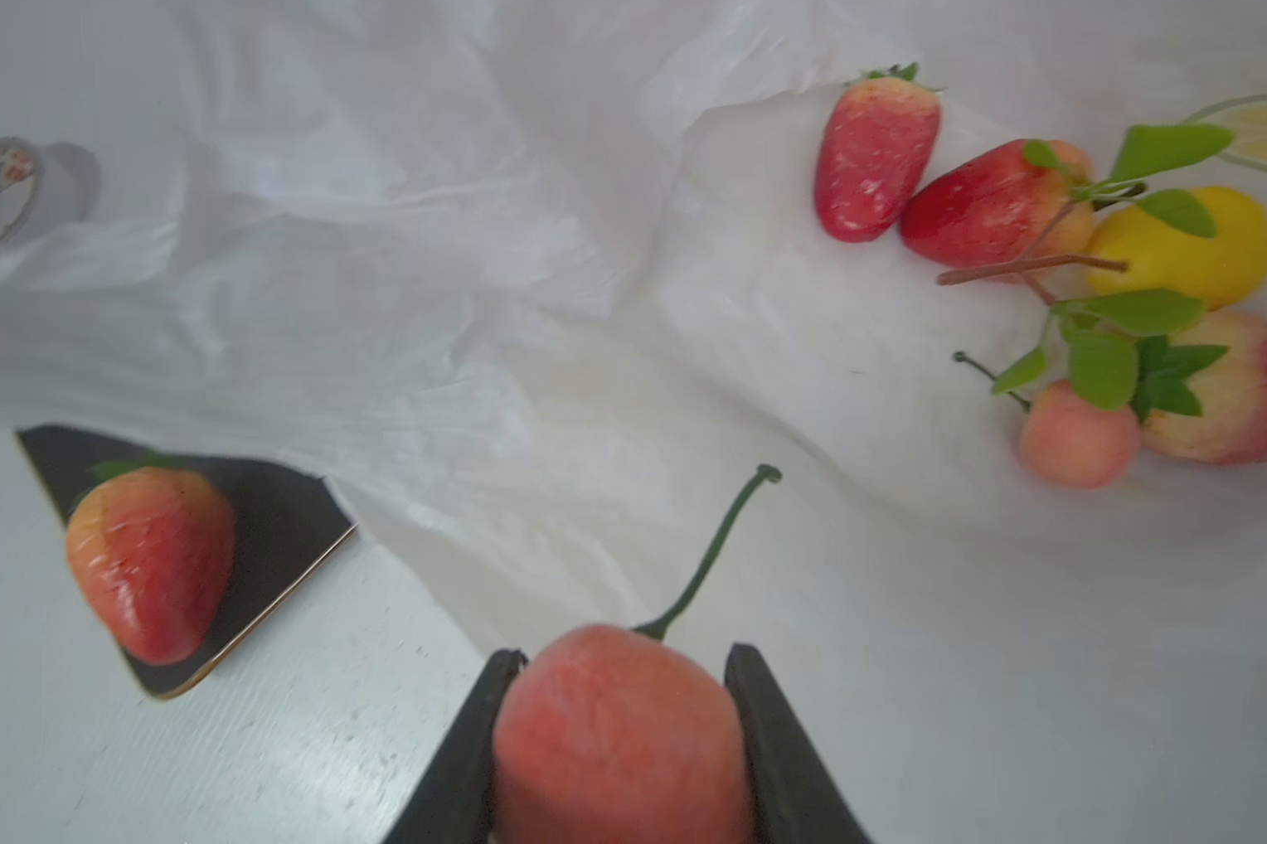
Operator: The strawberry at pixel (872, 162): how wide?
Robot: about 4.9 centimeters
Operator: Between the yellow lemon at pixel (1202, 254) and the small pinkish-orange peach at pixel (619, 737), what's the distance?
Robot: about 28.6 centimeters
Operator: Work out which of the strawberry at pixel (872, 162) and the small pinkish-orange peach at pixel (619, 737) is closer to the camera.
Robot: the small pinkish-orange peach
Operator: How far is the yellow lemon at pixel (1202, 254) from me, looking through this camera?
Robot: about 21.4 centimeters
